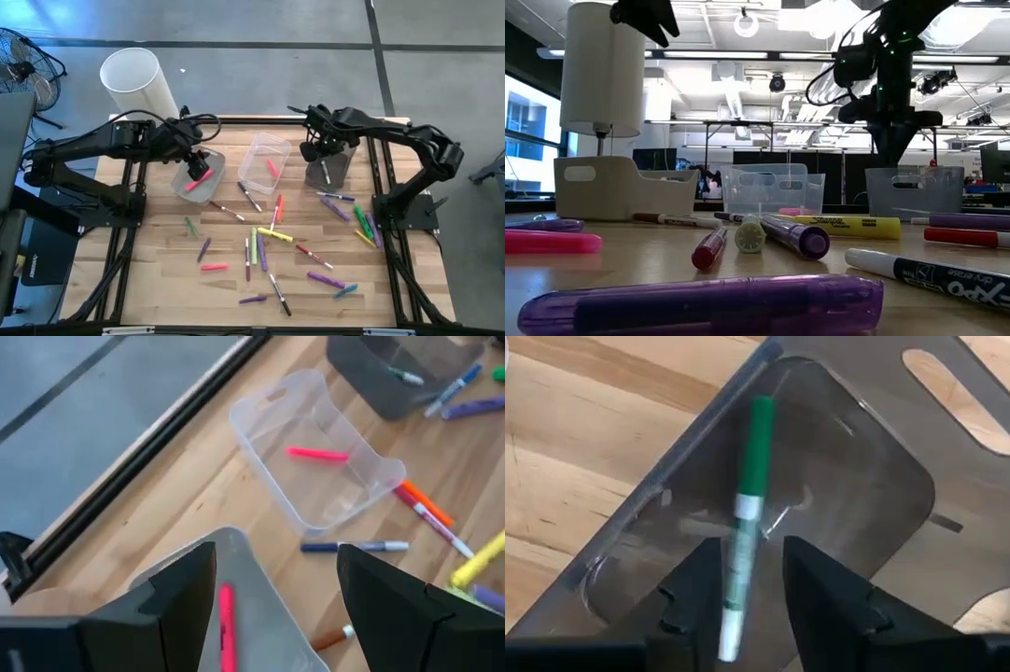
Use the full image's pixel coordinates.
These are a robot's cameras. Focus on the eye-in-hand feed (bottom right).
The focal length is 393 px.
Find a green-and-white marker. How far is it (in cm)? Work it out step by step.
Pixel: (743, 529)
Endpoints: (726, 661), (765, 396)
Span in pixels = sqrt((765 - 726)^2 + (661 - 396)^2) = 268 px
True span: about 13.5 cm
Depth = focal length * true span / span in pixels = 393 * 13.5 / 268 = 19.8 cm
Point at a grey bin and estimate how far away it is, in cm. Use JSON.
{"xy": [857, 484], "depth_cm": 20.4}
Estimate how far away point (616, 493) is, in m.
0.20
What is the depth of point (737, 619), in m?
0.20
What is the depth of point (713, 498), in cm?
20.1
